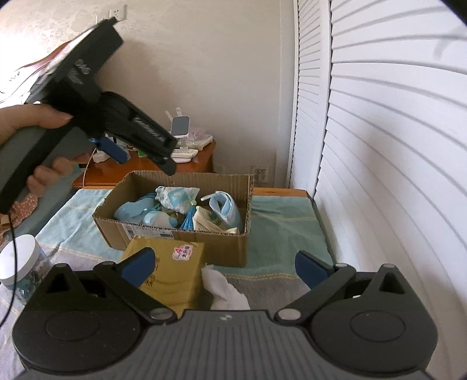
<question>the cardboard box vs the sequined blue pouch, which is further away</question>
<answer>The sequined blue pouch.</answer>
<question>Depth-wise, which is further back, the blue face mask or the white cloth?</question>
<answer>The blue face mask.</answer>
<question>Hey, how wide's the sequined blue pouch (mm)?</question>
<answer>About 42 mm.</answer>
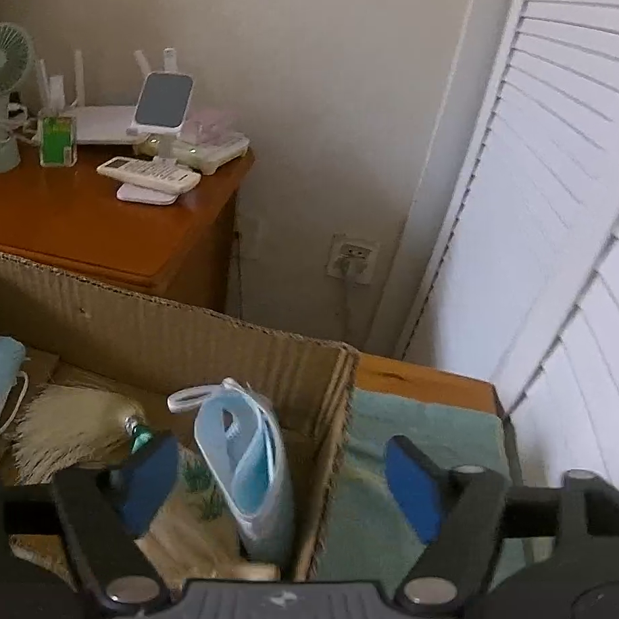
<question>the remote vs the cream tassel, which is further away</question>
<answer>The remote.</answer>
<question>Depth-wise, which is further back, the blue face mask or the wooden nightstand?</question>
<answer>The wooden nightstand.</answer>
